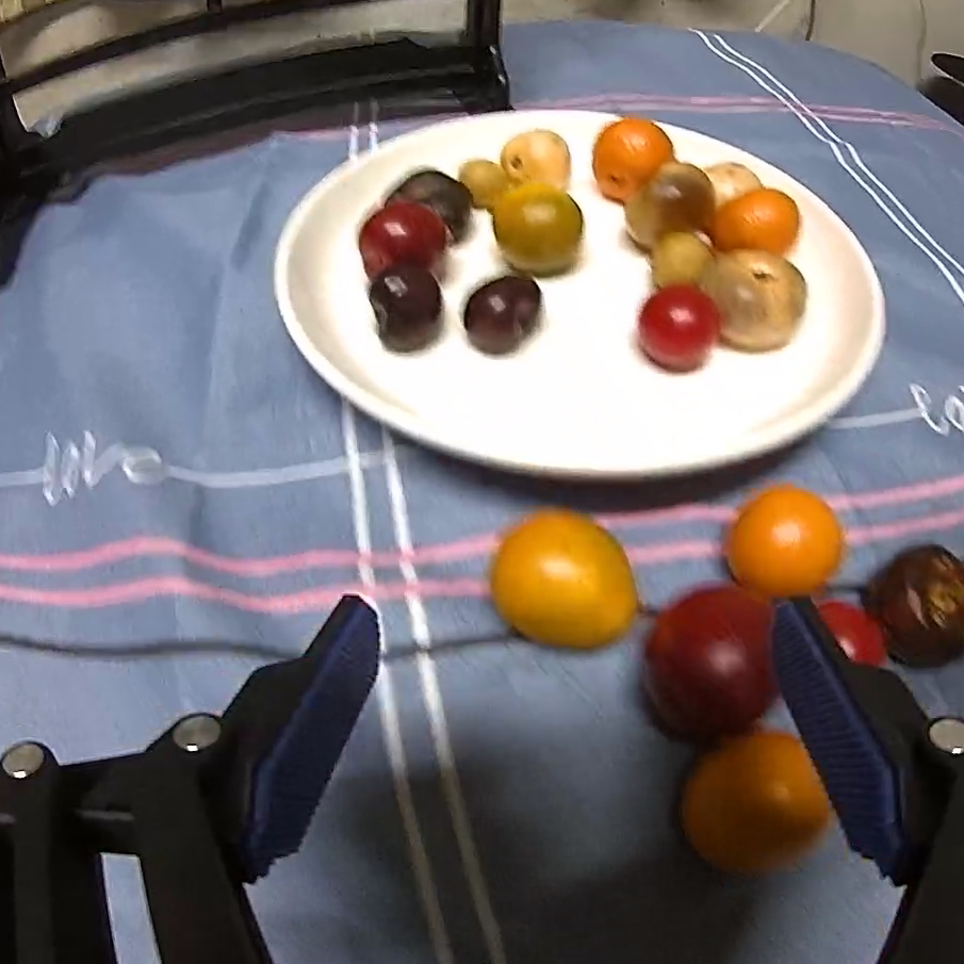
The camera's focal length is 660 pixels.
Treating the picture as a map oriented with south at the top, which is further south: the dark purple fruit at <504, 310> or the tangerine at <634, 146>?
the tangerine
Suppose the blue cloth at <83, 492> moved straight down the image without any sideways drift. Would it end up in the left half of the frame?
yes
